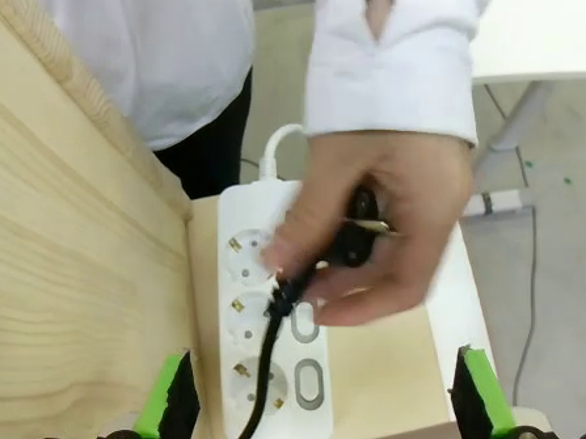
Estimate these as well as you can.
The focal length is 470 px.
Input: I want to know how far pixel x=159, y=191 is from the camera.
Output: 30 centimetres
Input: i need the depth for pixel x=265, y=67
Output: 160 centimetres
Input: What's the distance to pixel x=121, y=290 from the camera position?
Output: 21 centimetres
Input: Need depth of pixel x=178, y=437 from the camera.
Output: 11 centimetres
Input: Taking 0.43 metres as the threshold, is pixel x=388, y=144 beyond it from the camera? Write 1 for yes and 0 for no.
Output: 0
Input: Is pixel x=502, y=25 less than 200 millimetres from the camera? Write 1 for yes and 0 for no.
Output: 0
